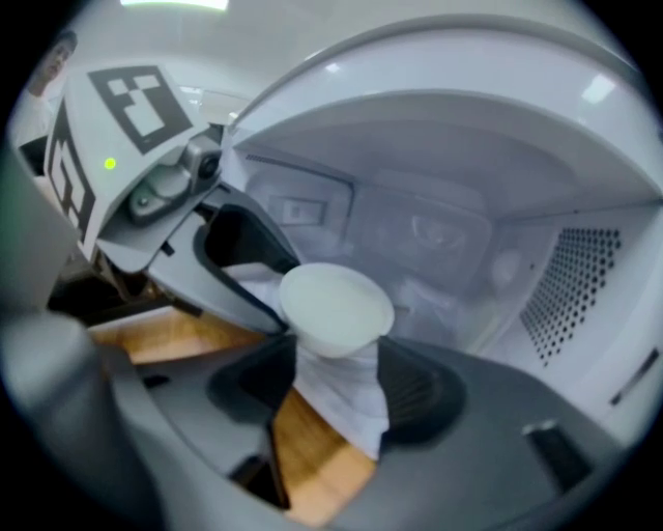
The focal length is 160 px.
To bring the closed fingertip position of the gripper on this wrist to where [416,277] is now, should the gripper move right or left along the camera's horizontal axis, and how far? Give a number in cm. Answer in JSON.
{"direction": "right", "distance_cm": 17.7}

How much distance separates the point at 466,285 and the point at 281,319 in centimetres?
29.4

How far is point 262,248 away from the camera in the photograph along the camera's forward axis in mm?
145

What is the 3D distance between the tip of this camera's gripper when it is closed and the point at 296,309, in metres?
0.028

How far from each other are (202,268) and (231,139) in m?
0.159

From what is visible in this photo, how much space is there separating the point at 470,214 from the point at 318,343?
0.960 ft

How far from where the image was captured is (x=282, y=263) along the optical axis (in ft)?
0.505

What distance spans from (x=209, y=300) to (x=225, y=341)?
0.459ft

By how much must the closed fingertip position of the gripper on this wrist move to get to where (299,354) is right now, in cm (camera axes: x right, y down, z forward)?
(-2.6, 3.4, 2.6)

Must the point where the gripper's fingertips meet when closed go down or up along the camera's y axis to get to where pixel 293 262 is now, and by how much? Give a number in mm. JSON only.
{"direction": "up", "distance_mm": 52}

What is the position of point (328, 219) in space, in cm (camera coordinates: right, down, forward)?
(-1.3, -9.5, 34.0)

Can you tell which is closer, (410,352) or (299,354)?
(410,352)

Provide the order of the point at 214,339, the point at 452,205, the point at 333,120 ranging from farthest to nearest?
the point at 452,205 > the point at 214,339 > the point at 333,120

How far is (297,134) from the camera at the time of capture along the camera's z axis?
0.088 m

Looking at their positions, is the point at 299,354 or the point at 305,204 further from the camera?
the point at 305,204

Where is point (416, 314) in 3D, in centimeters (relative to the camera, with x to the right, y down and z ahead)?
(12.9, 8.3, 22.1)

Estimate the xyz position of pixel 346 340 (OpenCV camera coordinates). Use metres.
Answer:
(0.008, 0.053, 0.098)

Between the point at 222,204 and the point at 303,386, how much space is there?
0.165 meters

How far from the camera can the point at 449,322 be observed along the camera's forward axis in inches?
8.04

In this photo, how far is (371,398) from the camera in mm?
105

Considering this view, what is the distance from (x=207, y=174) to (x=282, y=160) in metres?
0.133

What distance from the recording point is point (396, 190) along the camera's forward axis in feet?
0.910

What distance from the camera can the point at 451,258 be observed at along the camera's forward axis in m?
0.245

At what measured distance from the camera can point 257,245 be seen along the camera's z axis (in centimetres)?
14.3

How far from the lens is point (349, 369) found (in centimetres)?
12.8

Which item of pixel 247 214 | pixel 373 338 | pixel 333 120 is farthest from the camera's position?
pixel 247 214

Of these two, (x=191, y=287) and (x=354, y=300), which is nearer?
(x=191, y=287)
